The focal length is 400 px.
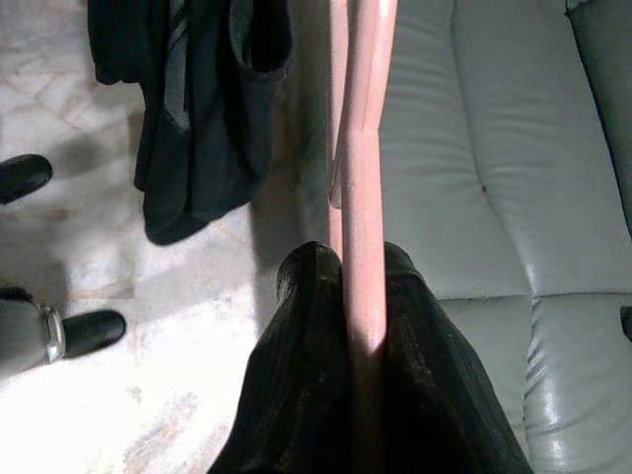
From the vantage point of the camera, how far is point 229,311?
0.738 metres

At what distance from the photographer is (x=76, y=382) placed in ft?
2.119

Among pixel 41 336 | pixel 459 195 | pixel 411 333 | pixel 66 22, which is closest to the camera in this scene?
pixel 411 333

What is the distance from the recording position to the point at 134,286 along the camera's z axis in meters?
0.699

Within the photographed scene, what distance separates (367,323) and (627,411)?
664 millimetres

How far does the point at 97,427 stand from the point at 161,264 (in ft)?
0.908

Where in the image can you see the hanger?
[361,197]

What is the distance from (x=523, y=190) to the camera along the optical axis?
1.861ft

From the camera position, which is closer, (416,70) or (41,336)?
(41,336)

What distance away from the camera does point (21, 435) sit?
61.0cm

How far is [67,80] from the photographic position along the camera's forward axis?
2.466 ft

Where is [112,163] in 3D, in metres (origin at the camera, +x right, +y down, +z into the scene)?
(-0.377, -0.132, 0.740)

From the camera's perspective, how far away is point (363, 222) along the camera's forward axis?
66 mm

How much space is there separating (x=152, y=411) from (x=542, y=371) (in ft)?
1.939

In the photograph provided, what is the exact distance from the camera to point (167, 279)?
0.719 m

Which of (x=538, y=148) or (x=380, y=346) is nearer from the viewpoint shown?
(x=380, y=346)

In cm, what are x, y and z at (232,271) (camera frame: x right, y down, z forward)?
(-15.6, 7.0, 76.1)

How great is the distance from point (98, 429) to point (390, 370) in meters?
0.740
